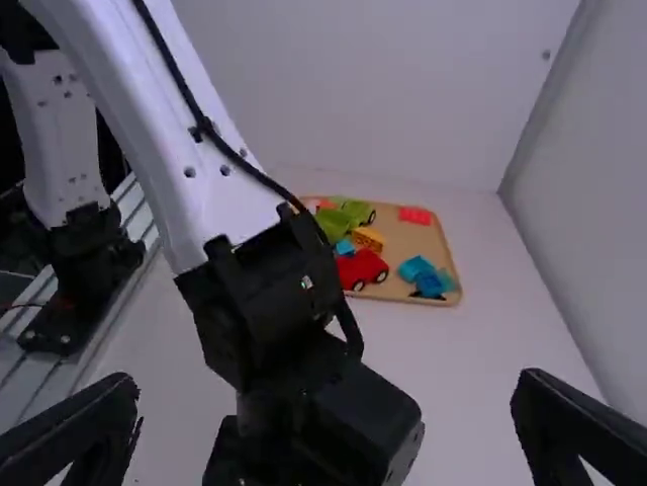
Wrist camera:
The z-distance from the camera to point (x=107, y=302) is 0.51 meters.
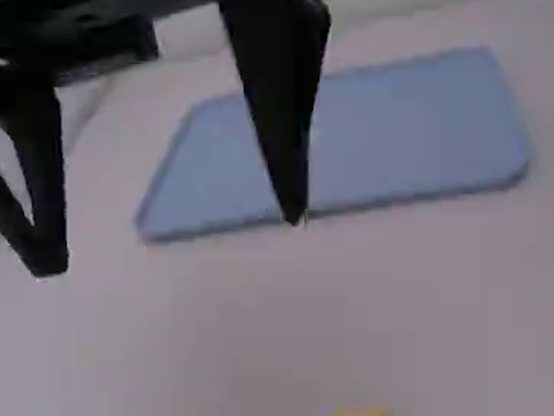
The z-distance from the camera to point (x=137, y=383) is 0.45 meters.
